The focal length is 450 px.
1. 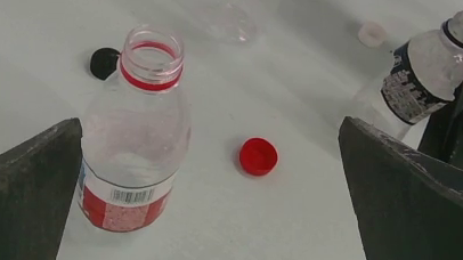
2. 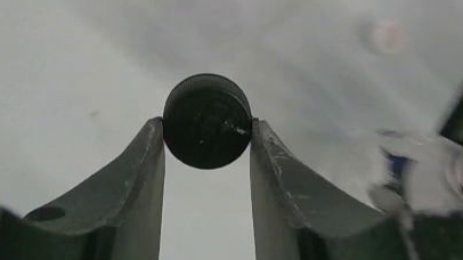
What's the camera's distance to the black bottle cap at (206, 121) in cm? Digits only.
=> 13.6
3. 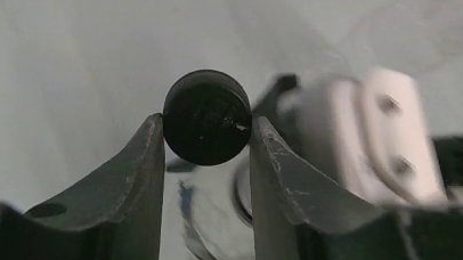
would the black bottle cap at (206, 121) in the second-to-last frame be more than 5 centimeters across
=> no
